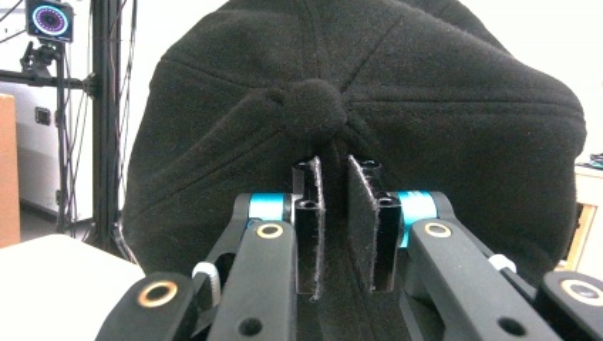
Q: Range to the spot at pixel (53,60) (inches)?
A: 45.1 in.
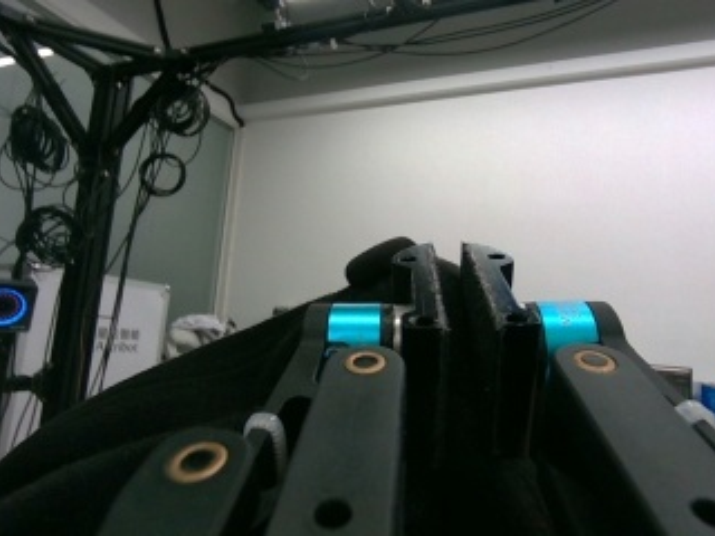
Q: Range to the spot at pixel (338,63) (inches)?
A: 160.3 in.
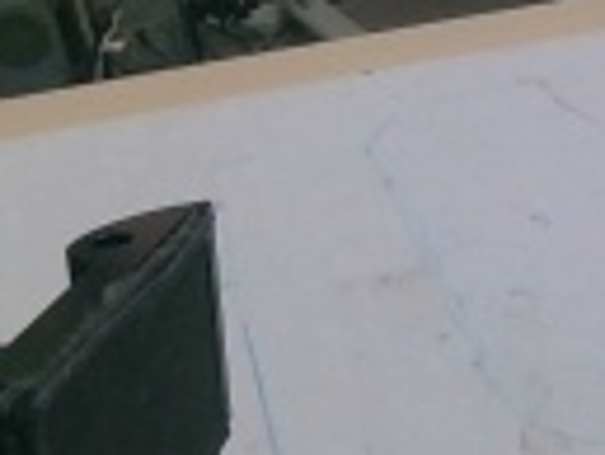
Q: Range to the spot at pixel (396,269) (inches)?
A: 11.4 in.
